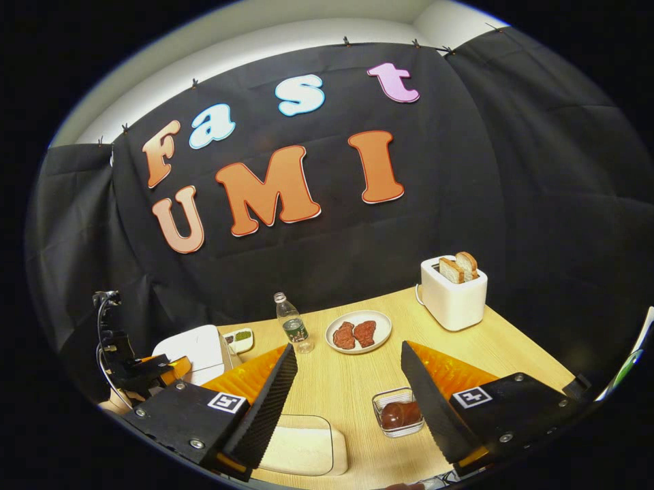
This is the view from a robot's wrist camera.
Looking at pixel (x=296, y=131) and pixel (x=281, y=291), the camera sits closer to pixel (x=296, y=131).
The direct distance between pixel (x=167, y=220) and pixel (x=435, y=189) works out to 116 cm.
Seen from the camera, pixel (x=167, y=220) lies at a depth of 81 cm.
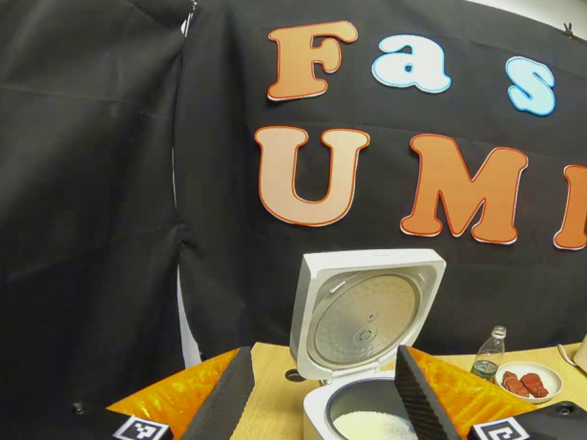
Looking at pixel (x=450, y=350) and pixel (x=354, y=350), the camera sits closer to pixel (x=354, y=350).
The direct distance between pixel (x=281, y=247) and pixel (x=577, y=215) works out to 97 cm.
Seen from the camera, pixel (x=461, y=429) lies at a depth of 6 cm.
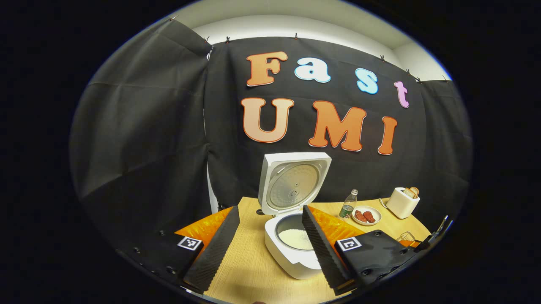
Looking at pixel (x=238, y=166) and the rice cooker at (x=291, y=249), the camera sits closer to the rice cooker at (x=291, y=249).
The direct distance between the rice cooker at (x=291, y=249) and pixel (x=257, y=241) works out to 23 cm.
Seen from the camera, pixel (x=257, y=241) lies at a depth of 44 cm.
